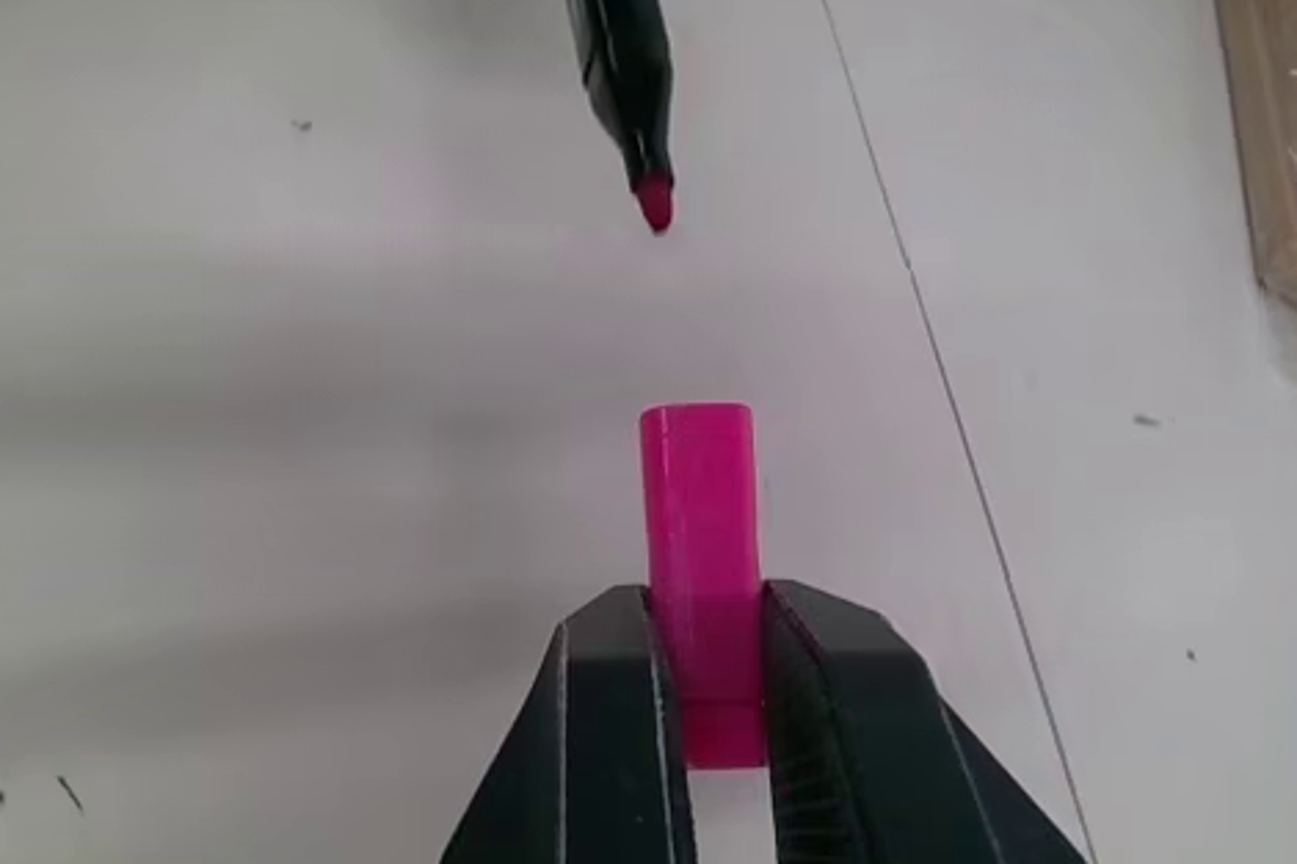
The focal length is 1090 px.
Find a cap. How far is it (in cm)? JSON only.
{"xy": [699, 536], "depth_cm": 9.8}
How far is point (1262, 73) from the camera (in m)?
0.44
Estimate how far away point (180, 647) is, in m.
0.17
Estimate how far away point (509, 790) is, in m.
0.07
